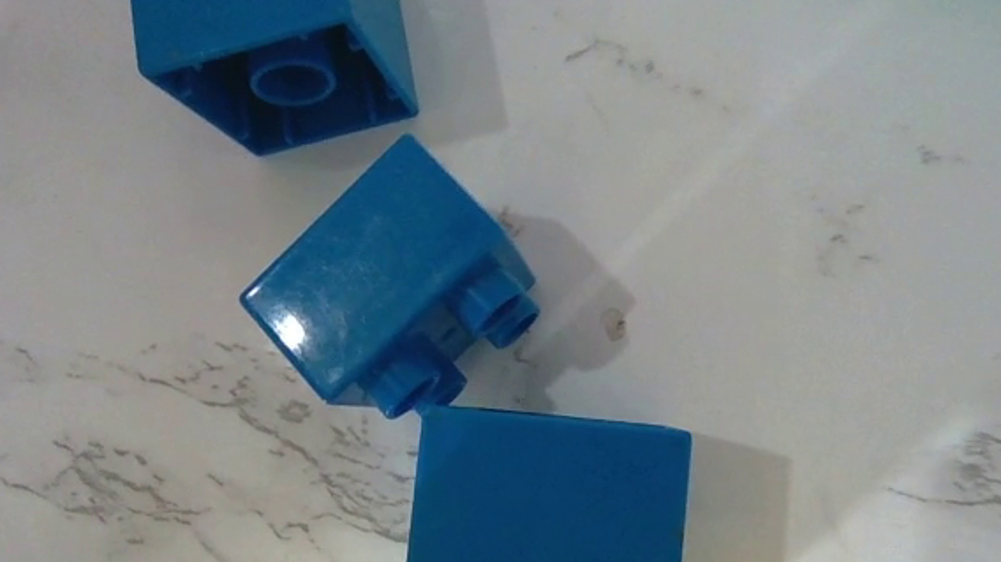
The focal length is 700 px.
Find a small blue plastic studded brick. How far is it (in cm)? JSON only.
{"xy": [404, 275], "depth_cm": 8.8}
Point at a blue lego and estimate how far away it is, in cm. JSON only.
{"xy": [266, 20], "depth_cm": 9.3}
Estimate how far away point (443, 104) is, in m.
0.122
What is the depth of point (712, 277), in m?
0.112
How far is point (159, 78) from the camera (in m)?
0.098
